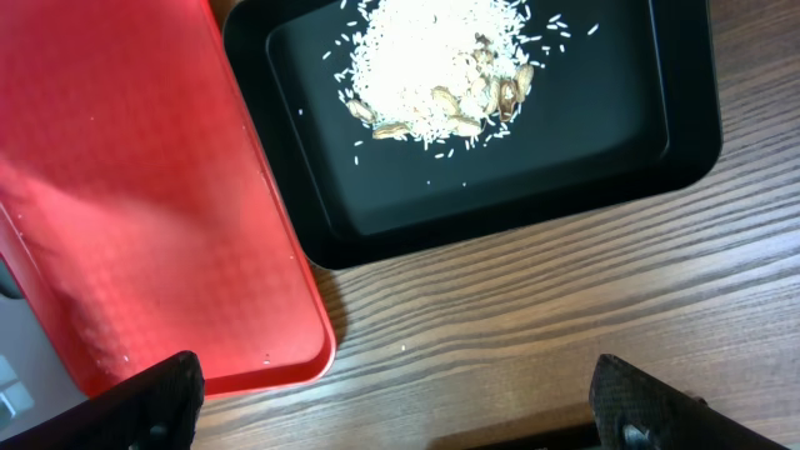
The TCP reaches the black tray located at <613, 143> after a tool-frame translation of 14.4 cm right, 0.8 cm up and 19.8 cm forward.
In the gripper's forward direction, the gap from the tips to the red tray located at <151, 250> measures 24.7 cm.
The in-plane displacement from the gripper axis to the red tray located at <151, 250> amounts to 22.2 cm left and 10.1 cm down.
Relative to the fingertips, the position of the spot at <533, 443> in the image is lower.
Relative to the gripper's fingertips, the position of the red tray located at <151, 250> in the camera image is higher.
